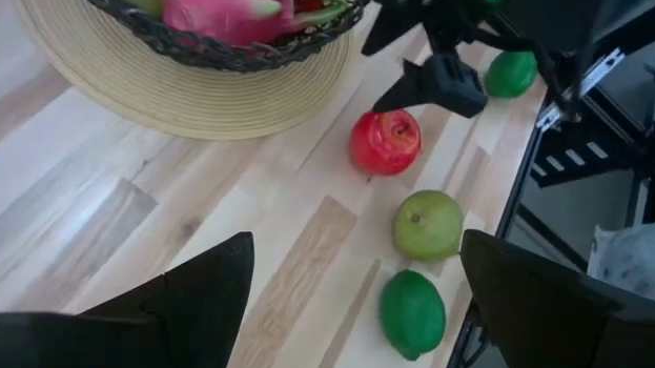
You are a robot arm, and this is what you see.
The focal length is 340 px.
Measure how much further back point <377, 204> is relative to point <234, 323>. 32.4 cm
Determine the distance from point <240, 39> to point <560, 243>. 194.8 cm
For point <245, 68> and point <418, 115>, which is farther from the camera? Point <418, 115>
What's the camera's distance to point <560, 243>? 171.8 cm
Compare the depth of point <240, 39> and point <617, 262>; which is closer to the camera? Point <240, 39>
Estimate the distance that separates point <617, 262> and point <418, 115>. 190.8 cm
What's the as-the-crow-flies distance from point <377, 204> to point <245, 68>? 21.3 cm
